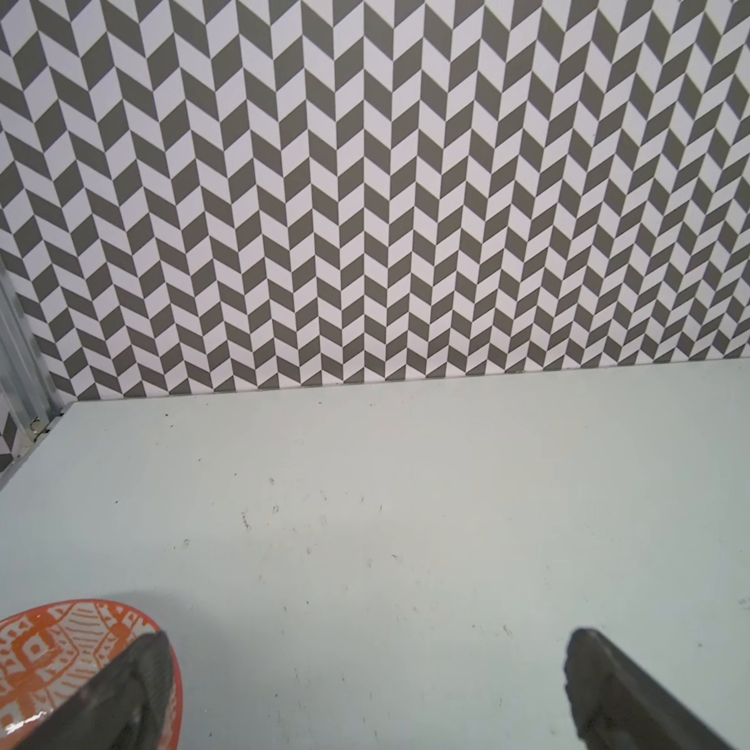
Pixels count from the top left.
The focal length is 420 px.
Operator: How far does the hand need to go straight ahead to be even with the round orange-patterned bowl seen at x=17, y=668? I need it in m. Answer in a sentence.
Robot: Along the tool axis, the round orange-patterned bowl seen at x=17, y=668 sits beyond the tool tip by 0.07 m.
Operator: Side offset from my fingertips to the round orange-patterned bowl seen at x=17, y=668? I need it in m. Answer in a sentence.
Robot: The arm's lateral step to align the jaws with the round orange-patterned bowl seen at x=17, y=668 is 0.17 m left.
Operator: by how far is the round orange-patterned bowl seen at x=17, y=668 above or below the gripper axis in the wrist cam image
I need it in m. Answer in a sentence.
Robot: In the end effector frame, the vertical misalignment between the approach axis and the round orange-patterned bowl seen at x=17, y=668 is 0.12 m down.
